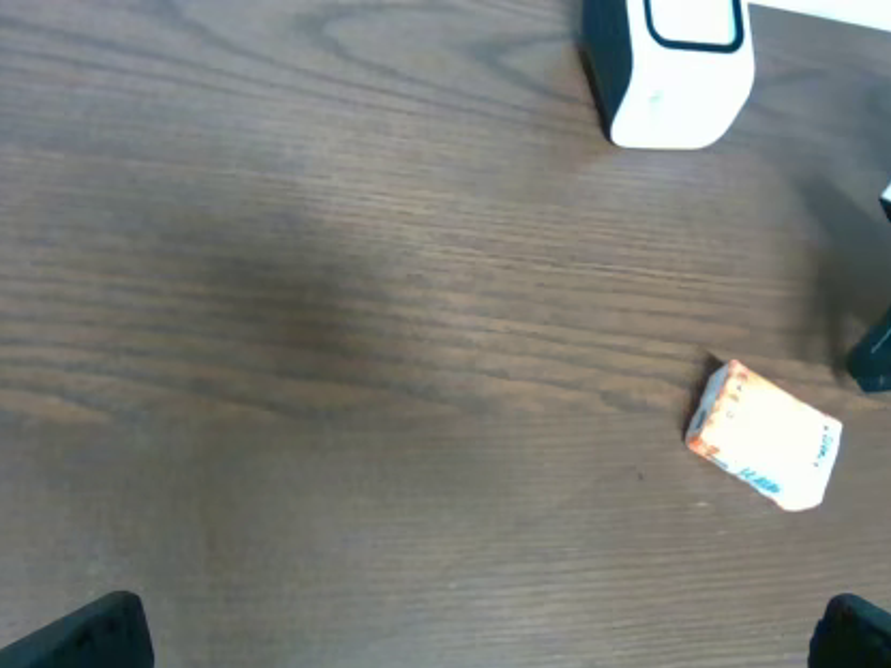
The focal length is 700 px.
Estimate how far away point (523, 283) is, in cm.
39.4
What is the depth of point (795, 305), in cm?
45.0
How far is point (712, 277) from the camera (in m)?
0.438
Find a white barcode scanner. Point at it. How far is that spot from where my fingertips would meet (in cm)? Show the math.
Where the fingertips would meet: at (473, 633), depth ≈ 9.5 cm
White barcode scanner: at (669, 46), depth ≈ 40.6 cm
Ahead = object depth - fingertip depth = 40.6 - 9.5 = 31.1 cm
Right of the fingertips ≈ 11.1 cm
Down from the fingertips ≈ -23.4 cm
Straight-line distance = √(ahead² + right² + down²) = √(31.1² + 11.1² + (-23.4)²) = 40.5 cm
